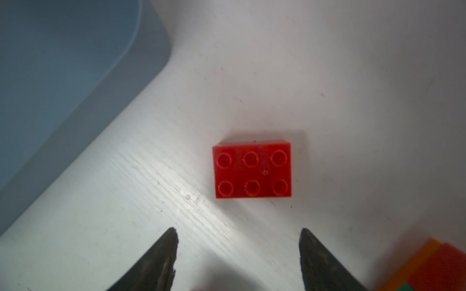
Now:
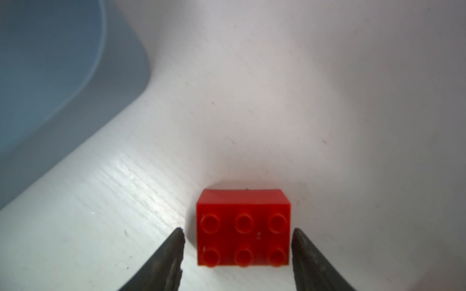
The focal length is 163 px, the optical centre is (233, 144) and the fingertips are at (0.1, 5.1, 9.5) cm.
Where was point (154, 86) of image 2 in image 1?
[175, 59]
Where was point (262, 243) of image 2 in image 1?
[267, 177]
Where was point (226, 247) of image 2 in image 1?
[238, 181]
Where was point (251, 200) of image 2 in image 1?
[257, 142]
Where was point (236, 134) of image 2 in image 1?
[243, 94]
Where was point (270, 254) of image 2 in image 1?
[274, 184]
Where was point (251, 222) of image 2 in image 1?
[256, 158]
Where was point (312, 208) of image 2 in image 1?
[313, 155]
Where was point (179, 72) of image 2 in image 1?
[194, 46]
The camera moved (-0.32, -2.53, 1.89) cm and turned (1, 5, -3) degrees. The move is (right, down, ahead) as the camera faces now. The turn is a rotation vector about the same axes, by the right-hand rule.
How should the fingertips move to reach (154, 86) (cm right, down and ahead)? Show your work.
In image 1: (175, 59)
Lens distortion: small, but non-square pixels can throw off triangulation
Depth by eye: about 9.3 cm
Right of the camera: about -4.5 cm
Down from the camera: about -3.1 cm
From the fingertips = (right, down, depth) - fingertips = (-4.5, -3.1, 9.3) - (0.1, 5.1, 9.5) = (-4.6, -8.2, -0.2) cm
Would the fingertips close on that exact spot? no
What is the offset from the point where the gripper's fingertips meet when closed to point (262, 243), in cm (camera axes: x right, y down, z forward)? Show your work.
In image 1: (267, 177)
Lens distortion: small
Corrected for the turn = (267, 177) rotated by (-1, -5, 3) degrees = (251, 181)
Disparity in y = 181 - 243 = -62 px
Pixels from centre = 181 - 144 = 37 px
Depth = (focal length * move down - pixels from centre * move ahead) / disparity = (163 * (-2.53) - 37 * 1.89) / (-62) = (-412.39 - 69.93) / (-62) = -482.32 / (-62) = 7.8 cm
Right of the camera: about 1.4 cm
Down from the camera: about 4.4 cm
From the fingertips = (right, down, depth) - fingertips = (1.4, 4.4, 7.8) - (0.1, 5.1, 9.5) = (1.3, -0.7, -1.7) cm
Would the fingertips close on that exact spot? maybe
